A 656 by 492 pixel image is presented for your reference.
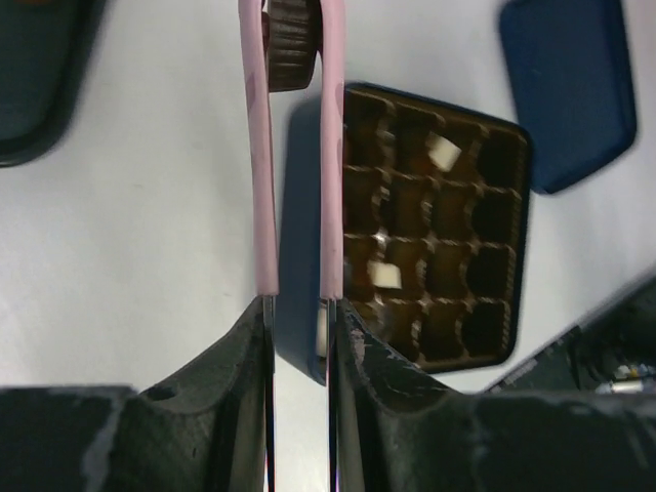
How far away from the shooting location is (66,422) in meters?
0.031

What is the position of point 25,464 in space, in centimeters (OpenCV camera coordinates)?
(-2.1, 1.5, 2.9)

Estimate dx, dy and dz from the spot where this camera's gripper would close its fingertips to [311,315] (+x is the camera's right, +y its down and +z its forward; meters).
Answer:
(-0.001, 0.021, 0.110)

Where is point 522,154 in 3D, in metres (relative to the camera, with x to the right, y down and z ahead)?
(0.148, -0.070, 0.346)

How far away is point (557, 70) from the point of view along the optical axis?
0.438m

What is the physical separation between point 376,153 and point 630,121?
0.384m

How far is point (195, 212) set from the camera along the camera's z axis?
0.886ft

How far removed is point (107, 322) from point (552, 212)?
1.365 feet

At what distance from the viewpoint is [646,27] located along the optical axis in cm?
51.9

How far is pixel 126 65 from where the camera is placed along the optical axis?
0.244m

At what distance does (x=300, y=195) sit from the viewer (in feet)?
0.916

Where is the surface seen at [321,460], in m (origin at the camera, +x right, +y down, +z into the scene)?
(-0.006, 0.162, 0.333)

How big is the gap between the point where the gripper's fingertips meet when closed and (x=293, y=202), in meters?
0.144

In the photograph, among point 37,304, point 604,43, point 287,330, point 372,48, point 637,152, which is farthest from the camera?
point 637,152

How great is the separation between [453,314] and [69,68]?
0.291 meters

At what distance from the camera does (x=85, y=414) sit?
0.032 meters

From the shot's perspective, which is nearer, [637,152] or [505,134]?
[505,134]

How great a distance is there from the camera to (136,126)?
0.817ft

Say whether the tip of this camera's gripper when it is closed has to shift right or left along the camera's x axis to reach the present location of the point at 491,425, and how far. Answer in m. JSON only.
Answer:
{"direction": "right", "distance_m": 0.022}

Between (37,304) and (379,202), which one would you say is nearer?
(37,304)

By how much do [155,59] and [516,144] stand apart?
0.858 feet

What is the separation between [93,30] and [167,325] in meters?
0.166

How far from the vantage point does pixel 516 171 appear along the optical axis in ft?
1.139

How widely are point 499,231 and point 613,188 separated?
0.251 meters

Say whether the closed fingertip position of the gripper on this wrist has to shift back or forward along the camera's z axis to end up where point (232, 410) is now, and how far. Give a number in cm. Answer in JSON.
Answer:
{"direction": "back", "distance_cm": 8.0}

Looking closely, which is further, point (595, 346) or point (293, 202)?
point (595, 346)

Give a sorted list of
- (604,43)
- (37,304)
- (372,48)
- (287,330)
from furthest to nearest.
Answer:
(604,43) → (372,48) → (287,330) → (37,304)
